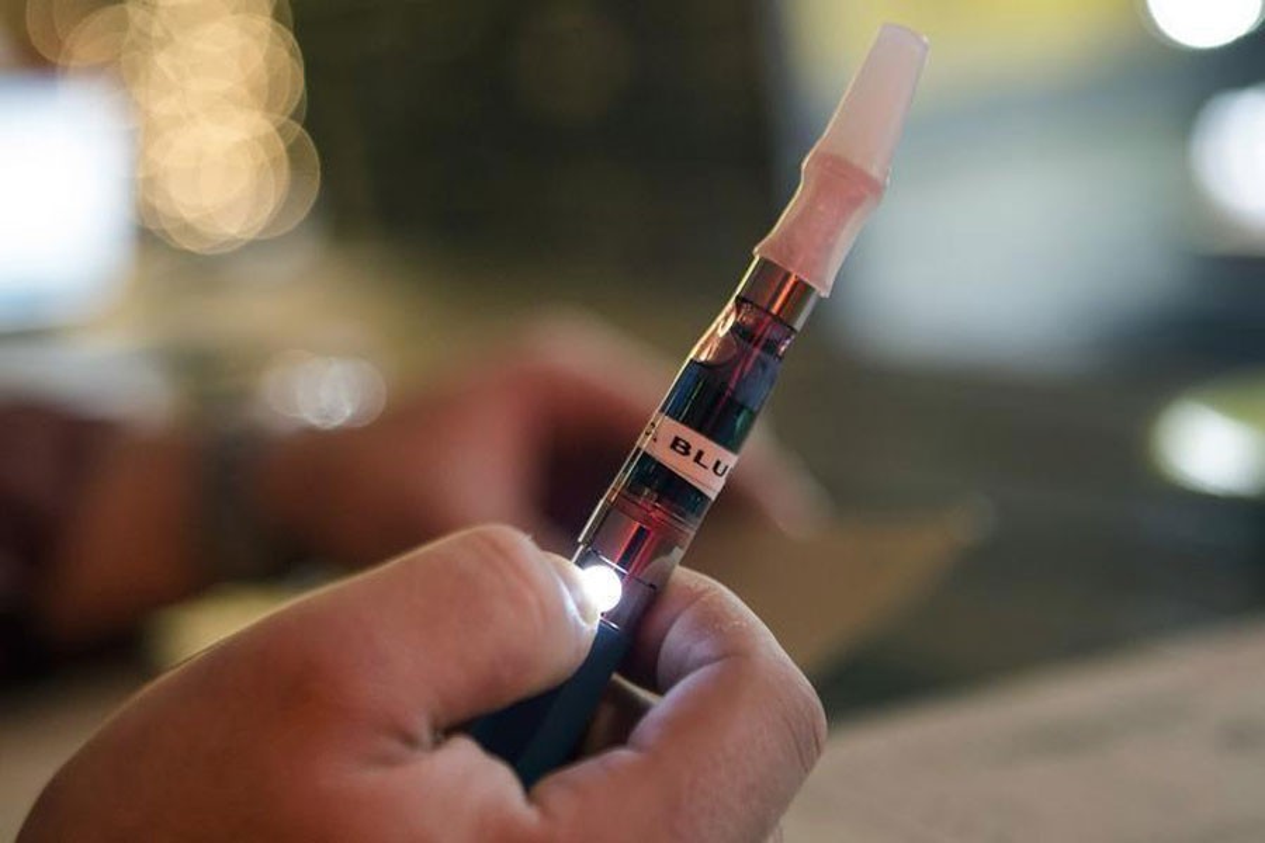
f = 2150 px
Teleop here, how wide is the clear plastic cap at (848, 162) so I can set the jaws? I need it in cm. Digits only.
Answer:
0.9
From end to end, how long is the clear plastic cap at (848, 162)? I need it in cm. Digits only.
Answer:
3.2
I'd like to know the width of the vape pen at (718, 401). I need it in cm. Digits only.
Answer:
1.0
